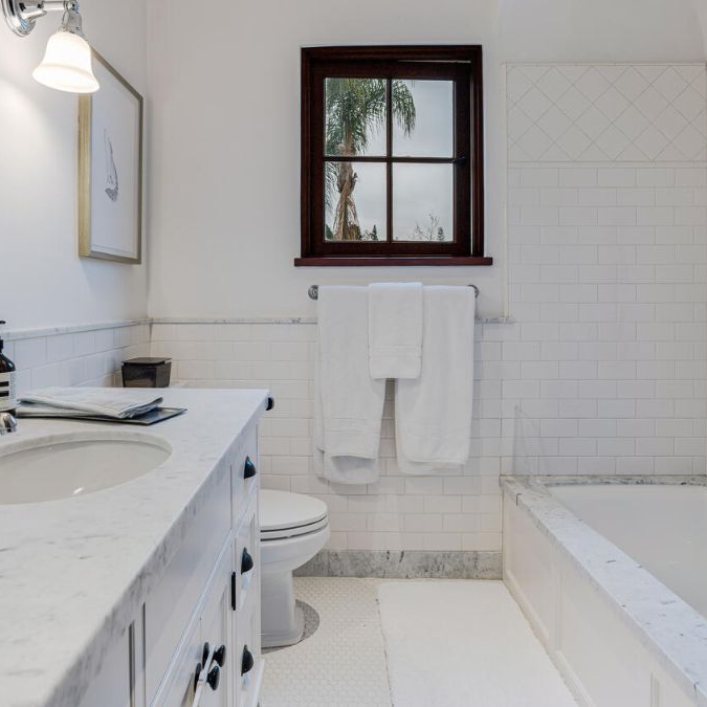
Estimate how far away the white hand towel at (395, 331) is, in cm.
232.0
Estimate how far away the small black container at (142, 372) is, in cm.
211.7
